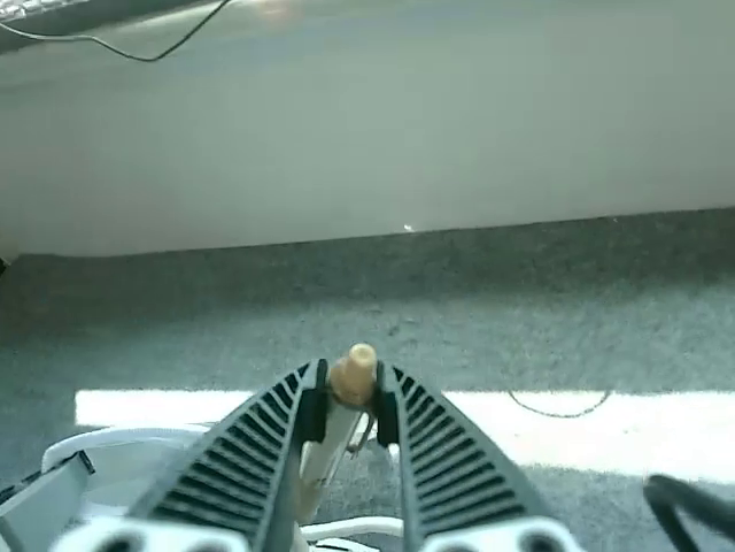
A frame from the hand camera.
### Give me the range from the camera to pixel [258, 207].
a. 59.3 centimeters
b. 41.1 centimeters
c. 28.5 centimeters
a

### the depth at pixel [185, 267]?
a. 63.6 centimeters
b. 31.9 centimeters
a

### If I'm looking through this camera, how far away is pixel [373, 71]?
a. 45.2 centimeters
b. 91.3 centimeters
a

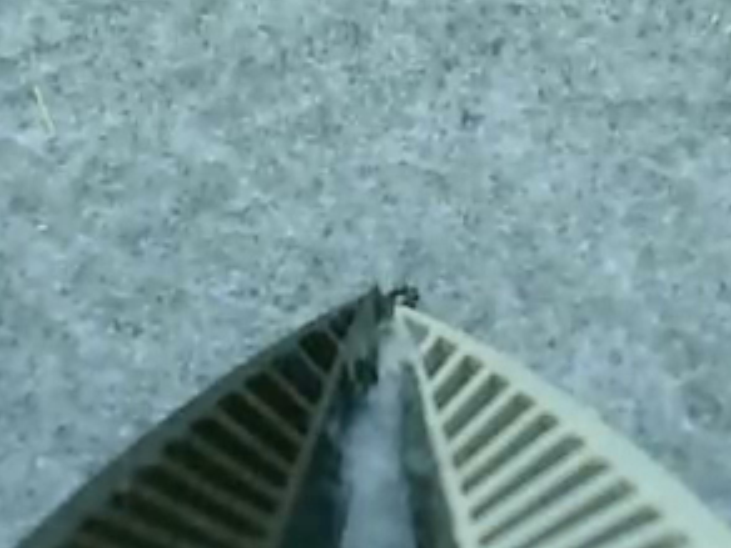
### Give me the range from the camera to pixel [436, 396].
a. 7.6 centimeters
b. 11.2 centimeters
b

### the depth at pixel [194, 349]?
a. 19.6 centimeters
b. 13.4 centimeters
b

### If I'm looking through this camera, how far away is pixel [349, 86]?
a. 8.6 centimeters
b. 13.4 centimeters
b

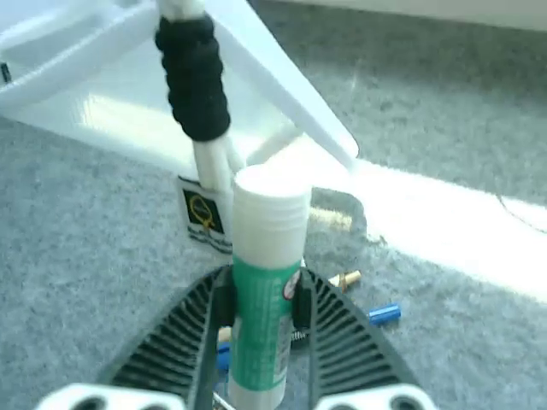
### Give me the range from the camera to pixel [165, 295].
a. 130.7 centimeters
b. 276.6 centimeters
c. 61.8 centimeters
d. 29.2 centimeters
d

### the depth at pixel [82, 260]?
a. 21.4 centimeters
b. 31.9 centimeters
b

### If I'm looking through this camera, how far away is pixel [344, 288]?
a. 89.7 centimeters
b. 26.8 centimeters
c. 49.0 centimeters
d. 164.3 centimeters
b

